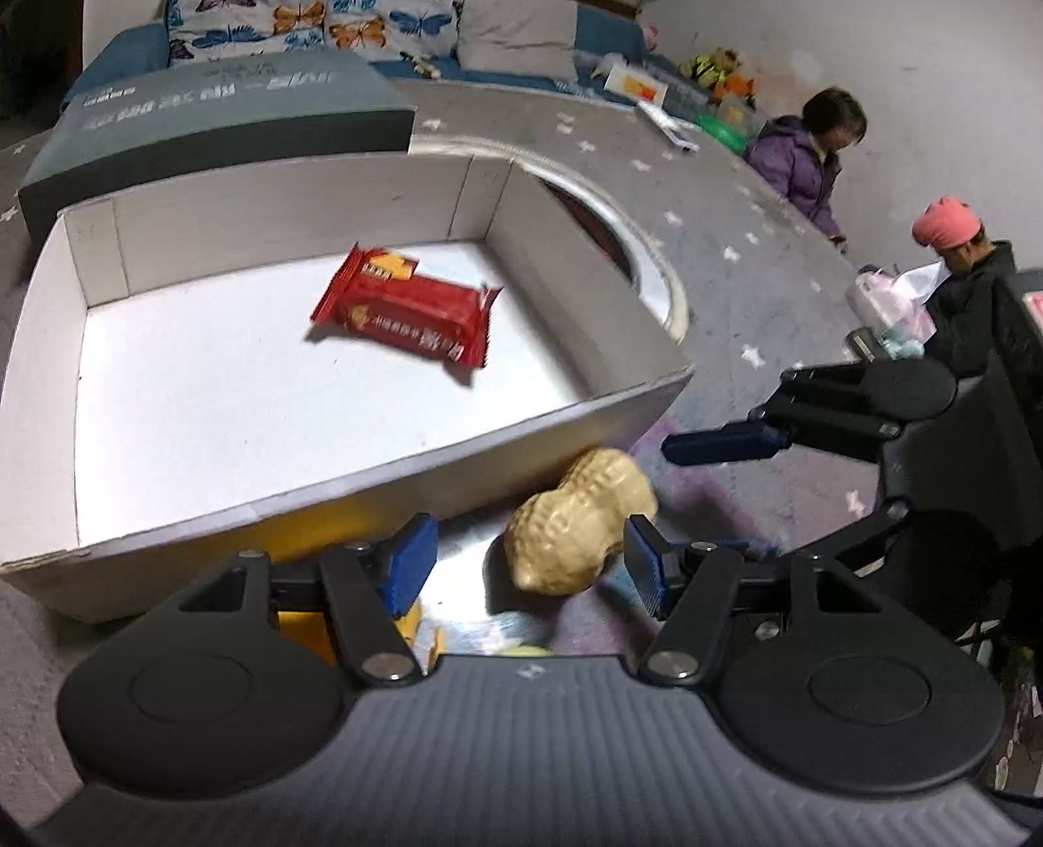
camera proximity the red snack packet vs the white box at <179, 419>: The white box
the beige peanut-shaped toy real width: 33mm
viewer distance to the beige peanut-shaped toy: 165mm
